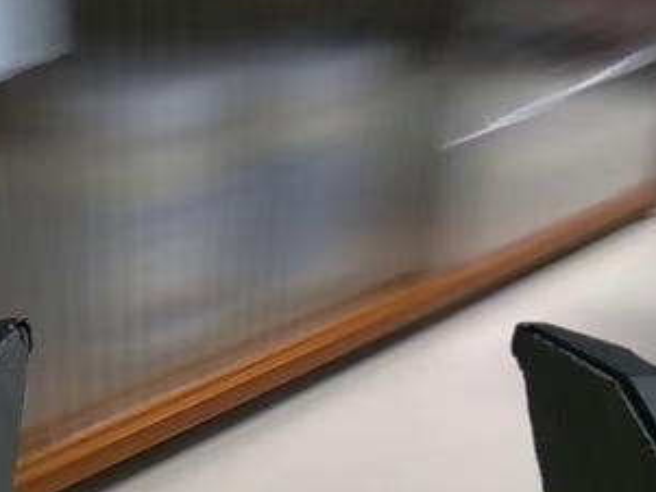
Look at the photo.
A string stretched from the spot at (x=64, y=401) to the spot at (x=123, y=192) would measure 2.2 inches.
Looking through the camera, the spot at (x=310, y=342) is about 11.1 inches away.
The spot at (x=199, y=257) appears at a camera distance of 9.3 inches.
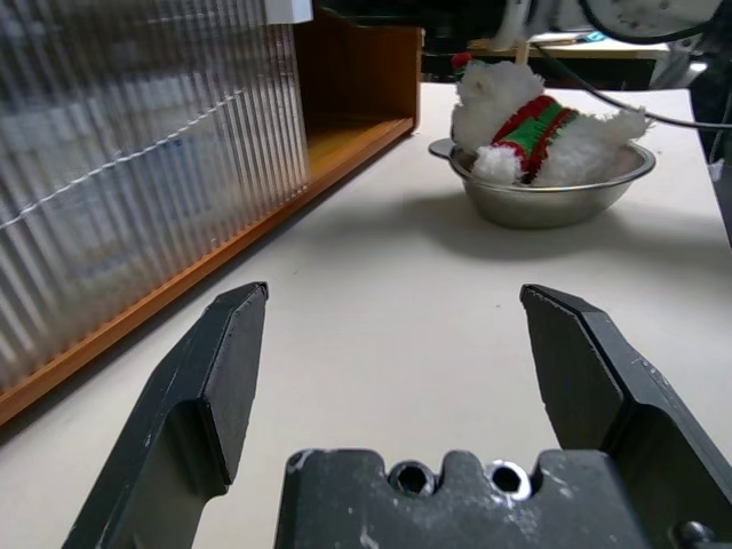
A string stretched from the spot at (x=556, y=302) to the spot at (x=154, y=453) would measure 3.2 inches.
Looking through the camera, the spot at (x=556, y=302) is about 3.8 inches away.
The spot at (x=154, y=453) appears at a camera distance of 2.4 inches.
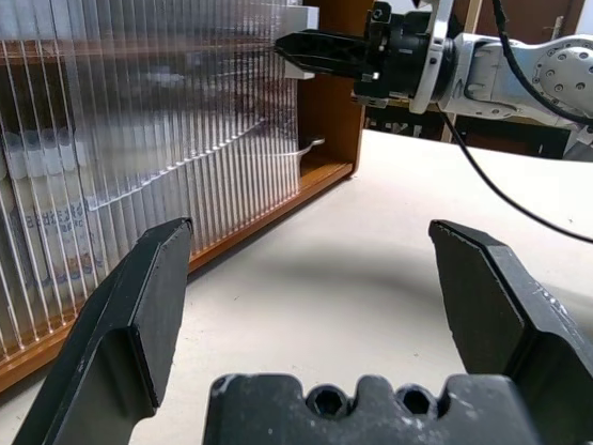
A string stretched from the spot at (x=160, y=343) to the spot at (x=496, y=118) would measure 12.4 inches.
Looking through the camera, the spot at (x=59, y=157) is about 8.1 inches away.
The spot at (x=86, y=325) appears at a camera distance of 2.6 inches.
